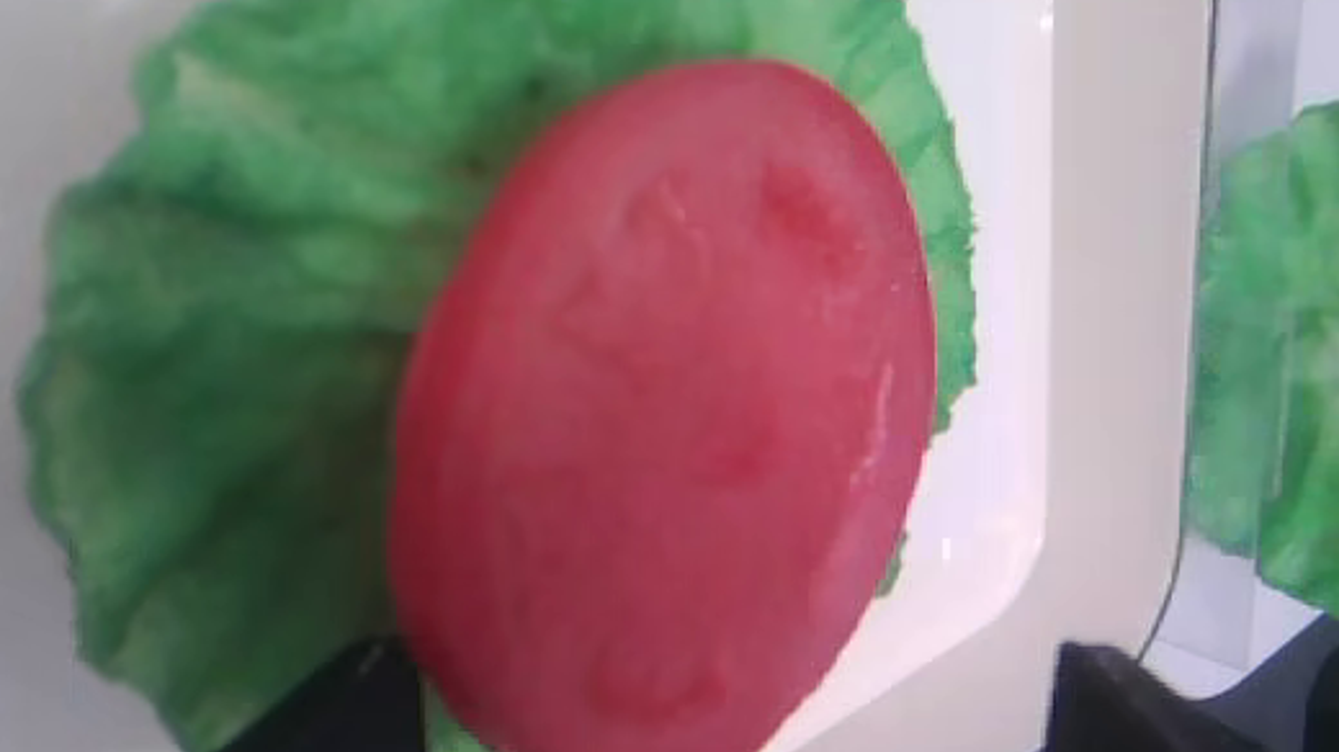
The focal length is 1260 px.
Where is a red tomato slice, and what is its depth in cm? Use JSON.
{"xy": [665, 423], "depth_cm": 13.0}
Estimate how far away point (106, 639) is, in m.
0.112
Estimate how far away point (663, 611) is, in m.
0.134
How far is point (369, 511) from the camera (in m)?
0.130
